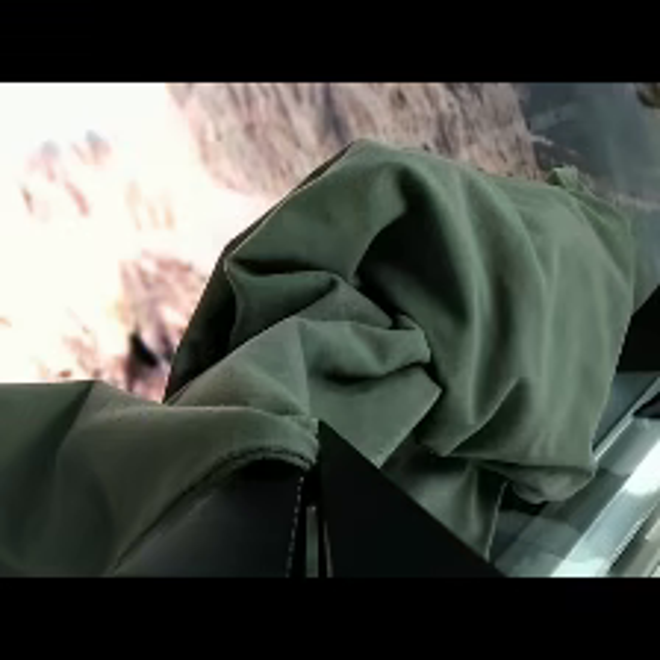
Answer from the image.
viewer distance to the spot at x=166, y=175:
28.2 centimeters
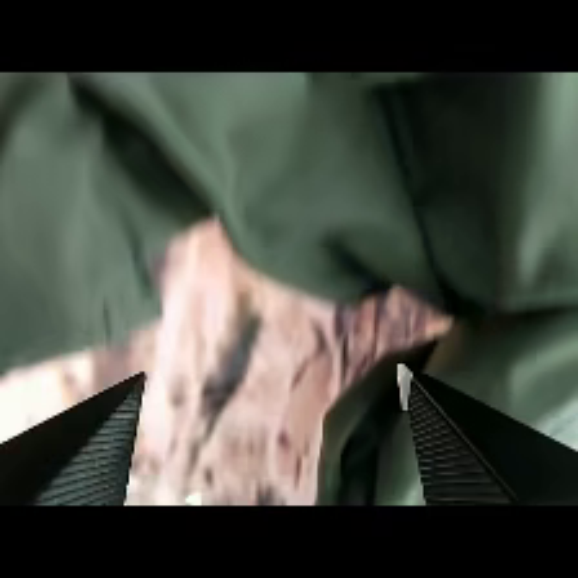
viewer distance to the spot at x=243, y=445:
28.7 centimeters
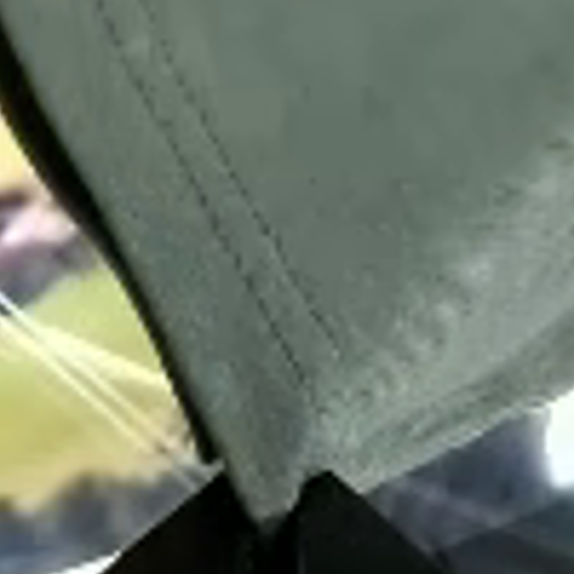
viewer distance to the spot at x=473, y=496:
31.8 centimeters
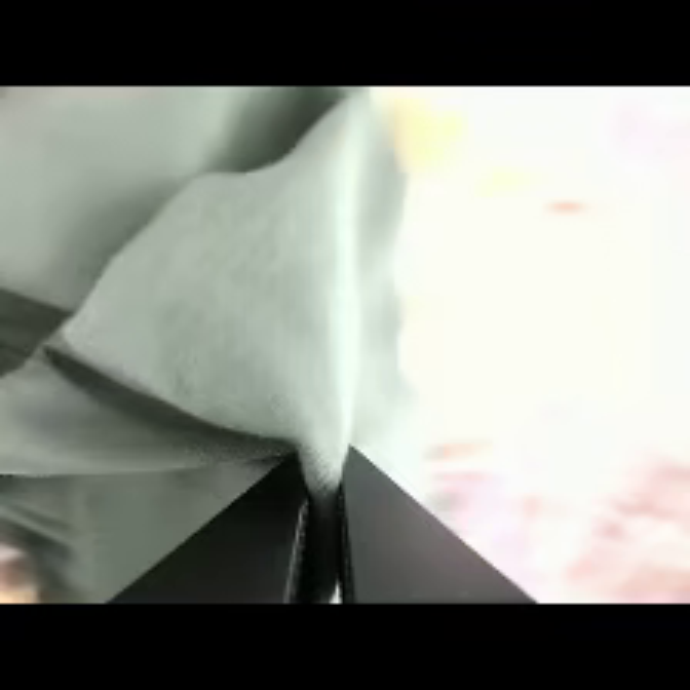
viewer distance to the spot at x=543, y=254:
34.1 centimeters
